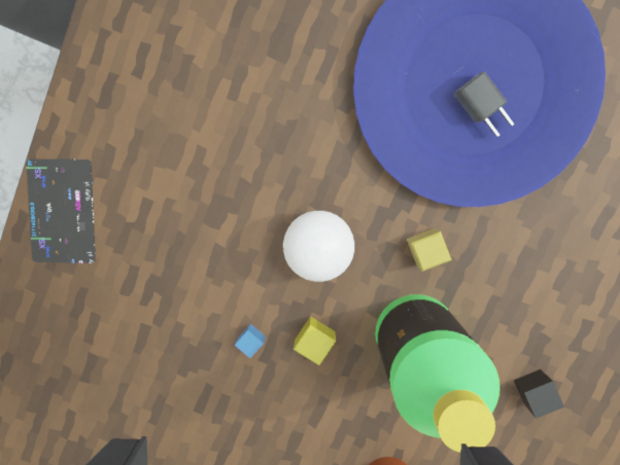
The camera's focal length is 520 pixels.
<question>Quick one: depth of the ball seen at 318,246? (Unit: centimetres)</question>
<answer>Somewhere near 36.9cm.</answer>
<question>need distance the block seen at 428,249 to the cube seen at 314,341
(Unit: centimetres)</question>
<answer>I'd say 11.4cm.</answer>
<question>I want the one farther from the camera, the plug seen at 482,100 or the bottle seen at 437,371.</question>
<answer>It would be the plug.</answer>
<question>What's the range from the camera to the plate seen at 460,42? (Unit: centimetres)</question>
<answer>The plate seen at 460,42 sits about 39.5cm away.</answer>
